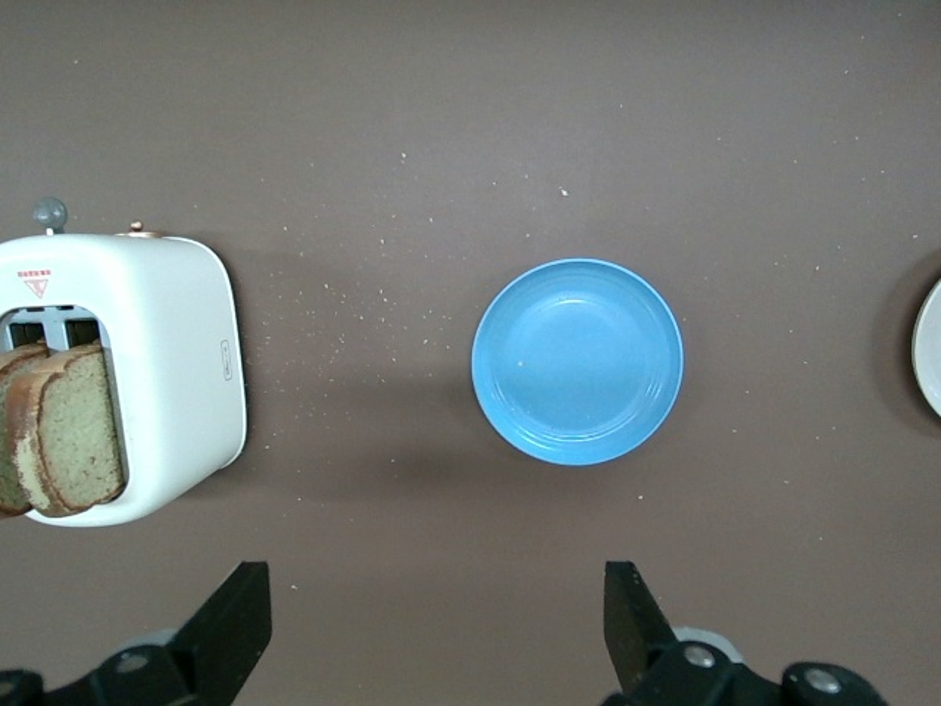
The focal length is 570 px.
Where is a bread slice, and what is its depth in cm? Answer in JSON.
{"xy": [61, 418], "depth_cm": 36.7}
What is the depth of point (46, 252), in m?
0.400
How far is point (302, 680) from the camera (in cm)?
63.1
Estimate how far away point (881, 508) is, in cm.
57.2
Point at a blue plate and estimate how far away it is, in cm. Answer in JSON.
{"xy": [577, 359], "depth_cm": 55.4}
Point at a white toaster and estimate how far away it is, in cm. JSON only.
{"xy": [152, 294], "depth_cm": 42.6}
